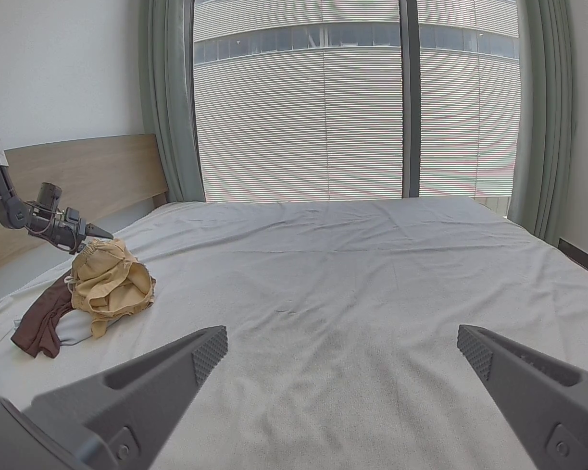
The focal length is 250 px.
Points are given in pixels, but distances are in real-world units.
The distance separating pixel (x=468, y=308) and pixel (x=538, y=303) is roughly 0.182 metres.
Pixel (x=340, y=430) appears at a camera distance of 0.306 metres.
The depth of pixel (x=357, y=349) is 0.439 metres.
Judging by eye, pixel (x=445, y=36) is 1.008 metres from the camera.
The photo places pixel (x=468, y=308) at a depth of 0.464 metres.
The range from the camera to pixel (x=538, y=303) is 0.400 metres.
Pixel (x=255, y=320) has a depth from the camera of 0.561 metres.
